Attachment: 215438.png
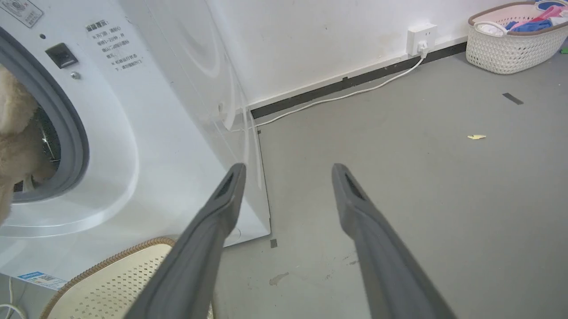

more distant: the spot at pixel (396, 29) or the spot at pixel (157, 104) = spot at pixel (396, 29)
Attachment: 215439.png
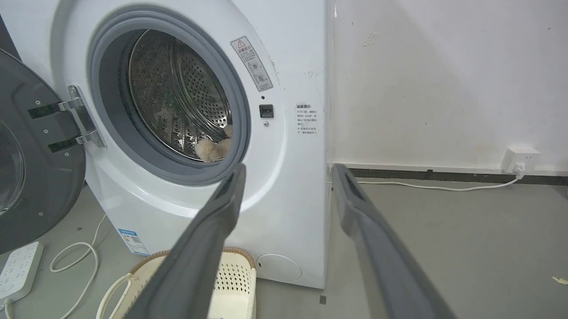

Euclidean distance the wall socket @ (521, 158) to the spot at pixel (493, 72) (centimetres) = 38.9
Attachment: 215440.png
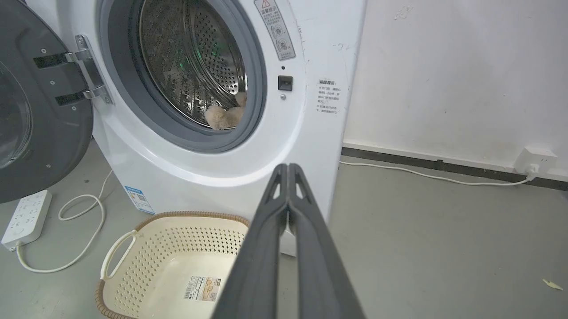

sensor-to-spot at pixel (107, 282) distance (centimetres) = 43.3
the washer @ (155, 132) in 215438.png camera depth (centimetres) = 29.8
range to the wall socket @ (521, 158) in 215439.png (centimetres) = 81.5
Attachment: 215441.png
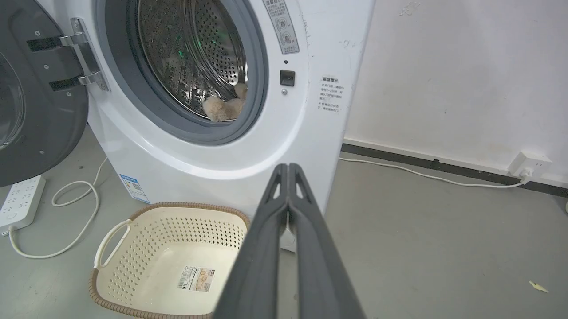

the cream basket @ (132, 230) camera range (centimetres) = 52.7
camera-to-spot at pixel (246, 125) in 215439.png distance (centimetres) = 39.7
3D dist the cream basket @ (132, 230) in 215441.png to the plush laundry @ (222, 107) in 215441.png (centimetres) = 37.2
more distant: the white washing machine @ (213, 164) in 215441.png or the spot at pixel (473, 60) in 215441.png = spot at pixel (473, 60) in 215441.png
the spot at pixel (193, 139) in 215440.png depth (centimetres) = 50.9
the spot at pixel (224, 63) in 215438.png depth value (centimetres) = 66.3
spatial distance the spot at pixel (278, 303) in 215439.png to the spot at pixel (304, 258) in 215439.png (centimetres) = 17.0
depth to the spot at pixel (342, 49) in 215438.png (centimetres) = 83.4
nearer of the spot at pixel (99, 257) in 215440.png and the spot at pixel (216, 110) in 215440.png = spot at pixel (216, 110) in 215440.png
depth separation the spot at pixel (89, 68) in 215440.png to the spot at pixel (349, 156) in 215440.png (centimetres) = 55.3
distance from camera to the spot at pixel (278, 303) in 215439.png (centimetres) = 58.0
